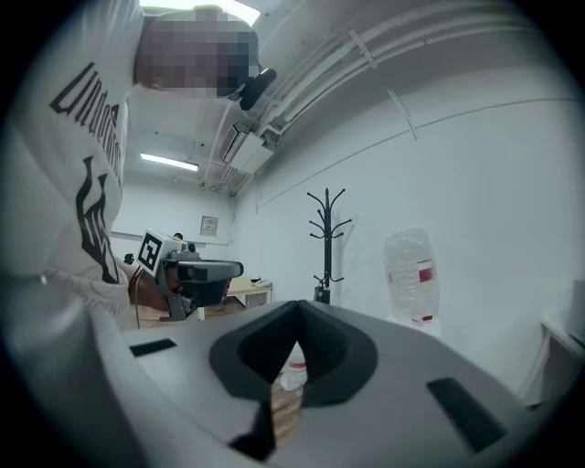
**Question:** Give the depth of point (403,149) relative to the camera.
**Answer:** 33.0 inches

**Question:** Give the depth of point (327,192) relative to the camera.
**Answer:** 43.6 inches

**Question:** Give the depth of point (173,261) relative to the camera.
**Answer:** 7.2 inches

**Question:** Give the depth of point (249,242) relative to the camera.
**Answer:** 112.8 inches

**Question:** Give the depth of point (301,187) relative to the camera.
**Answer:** 69.2 inches

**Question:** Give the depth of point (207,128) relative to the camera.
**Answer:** 82.7 inches

